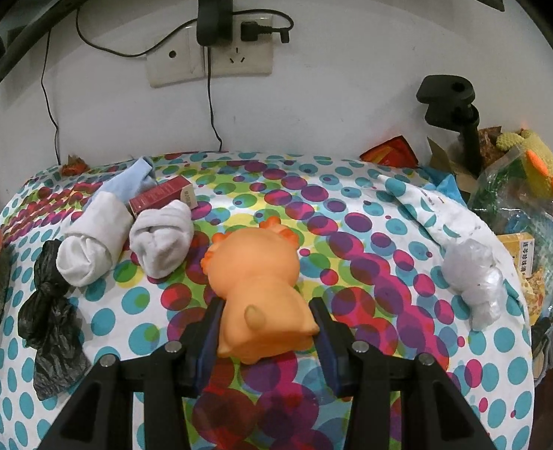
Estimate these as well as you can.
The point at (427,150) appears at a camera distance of 29.4 cm.
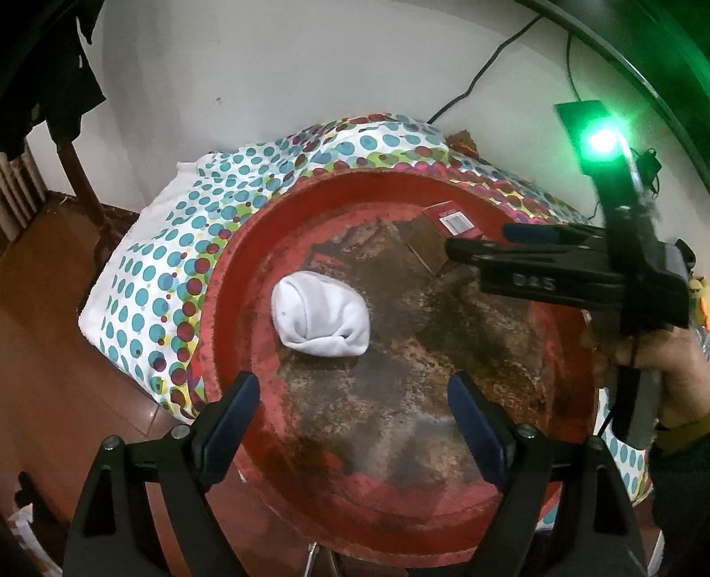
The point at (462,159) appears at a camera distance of 37.3 cm.
